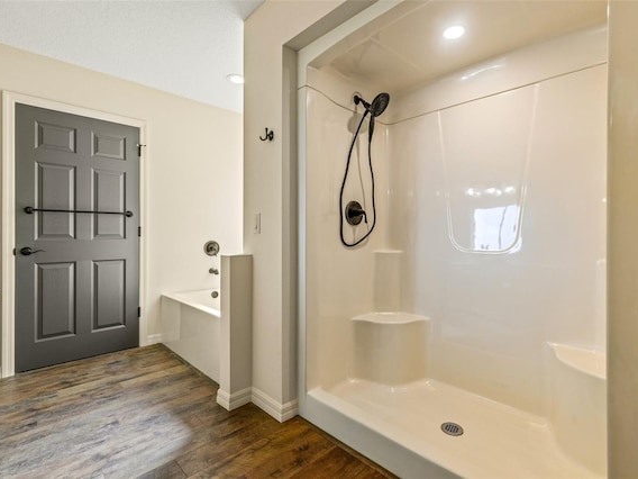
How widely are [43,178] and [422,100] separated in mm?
2912

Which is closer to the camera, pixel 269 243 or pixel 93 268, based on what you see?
pixel 269 243

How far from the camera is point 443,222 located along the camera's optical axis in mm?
2067

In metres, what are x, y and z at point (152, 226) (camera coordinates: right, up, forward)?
(-1.56, 0.12, 3.09)

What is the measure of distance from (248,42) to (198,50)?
0.57 meters

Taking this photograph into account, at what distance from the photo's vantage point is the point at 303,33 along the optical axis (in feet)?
5.52

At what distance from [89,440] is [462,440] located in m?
1.88

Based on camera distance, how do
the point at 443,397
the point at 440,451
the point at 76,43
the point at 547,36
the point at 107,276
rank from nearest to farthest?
the point at 440,451, the point at 547,36, the point at 443,397, the point at 76,43, the point at 107,276

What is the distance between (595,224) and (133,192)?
340 cm

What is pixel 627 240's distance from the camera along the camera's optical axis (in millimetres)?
713

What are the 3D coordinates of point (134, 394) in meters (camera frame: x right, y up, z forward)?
(-1.20, -1.01, 2.14)

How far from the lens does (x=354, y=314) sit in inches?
84.4

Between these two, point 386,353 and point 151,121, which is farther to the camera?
point 151,121

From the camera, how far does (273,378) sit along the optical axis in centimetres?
188

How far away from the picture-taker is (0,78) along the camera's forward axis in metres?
2.43

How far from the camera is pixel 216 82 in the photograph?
115 inches

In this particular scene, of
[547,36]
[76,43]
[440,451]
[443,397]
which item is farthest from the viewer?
[76,43]

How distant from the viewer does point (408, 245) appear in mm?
2253

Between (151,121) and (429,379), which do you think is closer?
(429,379)

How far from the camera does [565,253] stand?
1592 millimetres

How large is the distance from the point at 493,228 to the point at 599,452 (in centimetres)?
112

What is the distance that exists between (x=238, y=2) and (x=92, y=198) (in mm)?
1966

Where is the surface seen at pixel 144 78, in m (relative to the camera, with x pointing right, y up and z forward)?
(-1.52, 1.41, 2.88)
